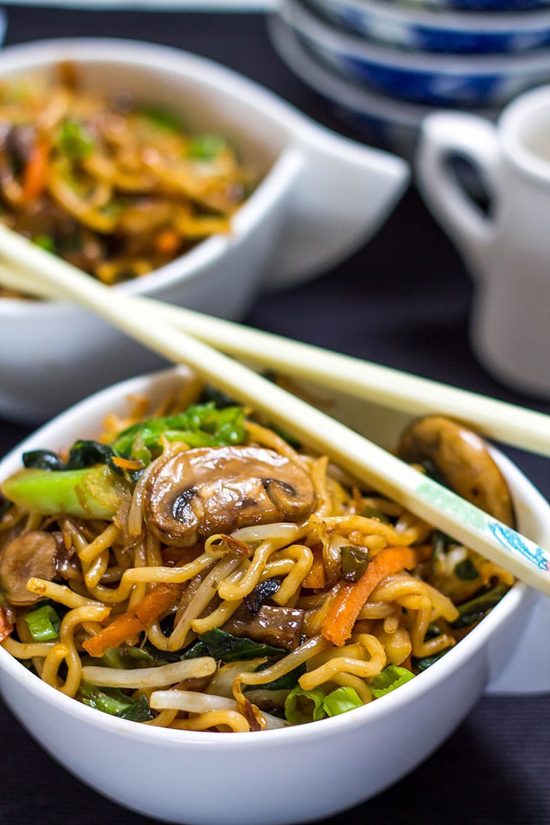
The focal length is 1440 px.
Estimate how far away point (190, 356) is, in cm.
39.4
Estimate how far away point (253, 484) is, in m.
0.344
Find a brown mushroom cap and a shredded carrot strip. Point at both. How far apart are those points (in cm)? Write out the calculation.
Brown mushroom cap: pixel (224, 493), depth ≈ 34.1 cm
Shredded carrot strip: pixel (362, 591), depth ≈ 33.7 cm
Offset in the image plane ≈ 4.0 cm
Depth offset = 34.1 - 33.7 = 0.4 cm
Total distance = √(offset in the image plane² + depth offset²) = √(4.0² + 0.4²) = 4.0 cm
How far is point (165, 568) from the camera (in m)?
0.336
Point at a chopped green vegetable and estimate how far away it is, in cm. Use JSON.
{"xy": [186, 430], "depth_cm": 37.8}
